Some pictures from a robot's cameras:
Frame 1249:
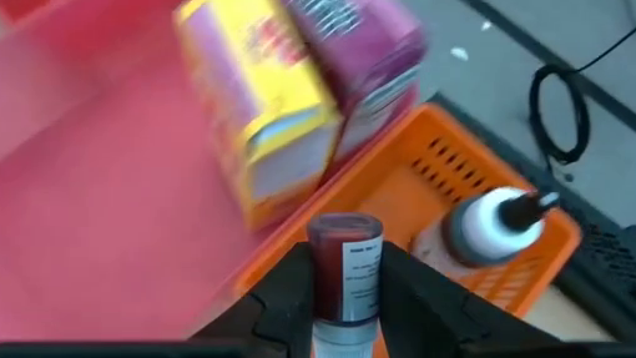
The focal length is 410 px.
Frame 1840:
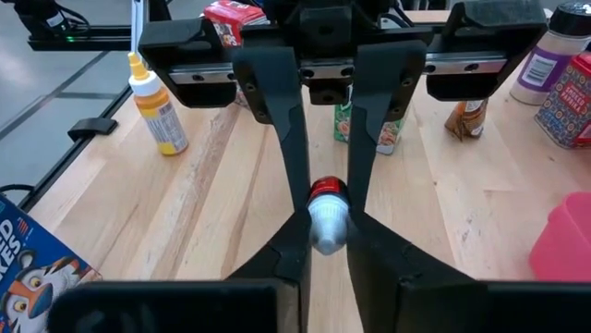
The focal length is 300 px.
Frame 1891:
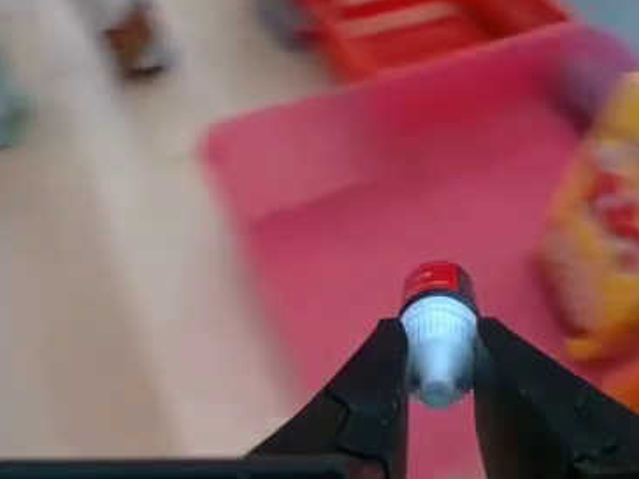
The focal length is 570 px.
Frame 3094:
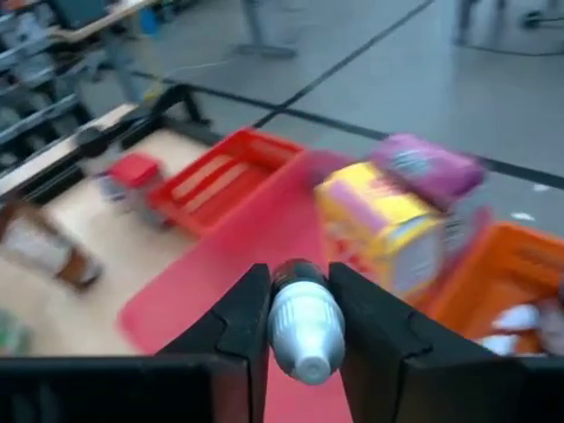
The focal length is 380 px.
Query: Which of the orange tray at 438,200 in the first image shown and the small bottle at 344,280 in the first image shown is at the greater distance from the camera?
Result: the orange tray
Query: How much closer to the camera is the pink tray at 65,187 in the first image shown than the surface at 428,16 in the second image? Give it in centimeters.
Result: 32.4 cm
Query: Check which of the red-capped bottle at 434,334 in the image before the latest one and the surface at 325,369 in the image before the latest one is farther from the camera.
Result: the surface at 325,369 in the image before the latest one
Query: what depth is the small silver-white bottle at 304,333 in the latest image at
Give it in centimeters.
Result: 7.5 cm
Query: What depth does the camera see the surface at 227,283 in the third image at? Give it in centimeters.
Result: 30.2 cm
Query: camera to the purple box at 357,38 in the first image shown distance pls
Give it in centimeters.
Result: 16.5 cm
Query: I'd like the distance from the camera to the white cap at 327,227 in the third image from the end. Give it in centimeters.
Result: 10.0 cm
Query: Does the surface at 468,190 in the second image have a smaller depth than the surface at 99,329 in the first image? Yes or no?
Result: no
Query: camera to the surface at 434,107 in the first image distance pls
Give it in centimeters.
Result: 24.0 cm
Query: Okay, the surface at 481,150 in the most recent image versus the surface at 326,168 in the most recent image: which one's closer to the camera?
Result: the surface at 326,168 in the most recent image
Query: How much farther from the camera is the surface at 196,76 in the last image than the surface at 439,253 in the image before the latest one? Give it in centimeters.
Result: 278.9 cm
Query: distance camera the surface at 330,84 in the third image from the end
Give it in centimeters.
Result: 16.6 cm
